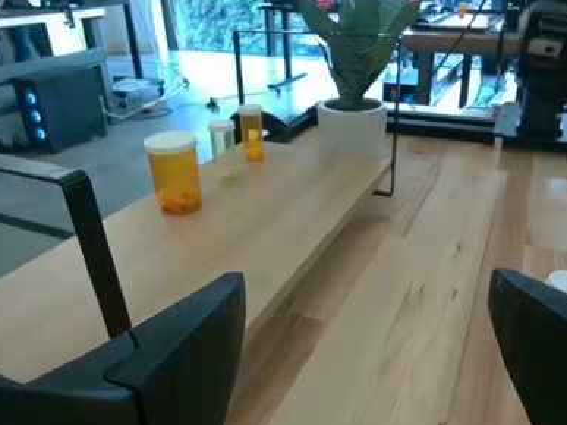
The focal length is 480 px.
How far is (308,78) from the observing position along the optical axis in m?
4.70

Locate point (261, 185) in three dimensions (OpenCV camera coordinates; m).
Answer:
(-0.021, -0.028, 0.491)

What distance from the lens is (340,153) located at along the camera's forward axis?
22.23 inches

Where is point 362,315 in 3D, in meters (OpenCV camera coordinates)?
(0.062, 0.081, 0.367)

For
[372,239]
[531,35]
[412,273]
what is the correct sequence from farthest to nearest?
[372,239], [412,273], [531,35]

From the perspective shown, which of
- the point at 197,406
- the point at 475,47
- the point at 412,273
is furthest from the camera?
the point at 475,47

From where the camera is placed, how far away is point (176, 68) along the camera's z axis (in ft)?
15.32

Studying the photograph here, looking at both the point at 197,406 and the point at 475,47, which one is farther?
the point at 475,47

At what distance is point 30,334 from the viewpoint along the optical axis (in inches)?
11.98

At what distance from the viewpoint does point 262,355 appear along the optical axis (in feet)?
1.11

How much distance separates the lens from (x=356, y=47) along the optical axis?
23.50 inches

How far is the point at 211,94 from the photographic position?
169.65 inches

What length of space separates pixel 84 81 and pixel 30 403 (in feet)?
12.20

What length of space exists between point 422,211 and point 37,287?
0.37 meters

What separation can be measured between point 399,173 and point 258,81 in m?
4.17

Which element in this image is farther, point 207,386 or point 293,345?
point 293,345

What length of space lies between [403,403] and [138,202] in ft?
0.99

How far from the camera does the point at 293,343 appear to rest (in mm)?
346

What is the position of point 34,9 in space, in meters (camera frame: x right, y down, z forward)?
(-1.664, -1.366, 3.308)

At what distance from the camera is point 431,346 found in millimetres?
332

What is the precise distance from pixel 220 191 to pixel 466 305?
25.5 centimetres

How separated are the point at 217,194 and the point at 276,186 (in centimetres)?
5.9

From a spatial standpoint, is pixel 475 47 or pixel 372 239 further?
pixel 475 47
